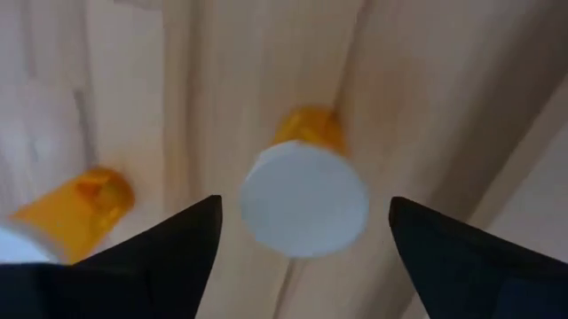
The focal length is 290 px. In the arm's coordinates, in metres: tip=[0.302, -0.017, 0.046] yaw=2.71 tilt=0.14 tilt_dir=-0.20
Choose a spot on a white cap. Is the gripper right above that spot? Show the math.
White cap: pixel (304, 211)
Spot straight below the gripper: (312, 212)
Offset right in the image ≈ -0.003 m
Offset up in the image ≈ 0.005 m
Image right, in the arm's axes = (cos(yaw), sin(yaw)) = (cos(2.71), sin(2.71)) = (-0.908, 0.418)
Image up, in the arm's axes = (-sin(yaw), cos(yaw)) = (-0.418, -0.908)
Move = offset right × image right + offset up × image up = -0.003 × (-0.908, 0.418) + 0.005 × (-0.418, -0.908) = (0.001, -0.006) m
New position = tip + move = (0.302, -0.017) + (0.001, -0.006) = (0.303, -0.023) m
Distance to move = √(0.001² + (-0.006)²) = 0.006 m
Lined up (within 0.02 m)? 0.006 < 0.02, so yes
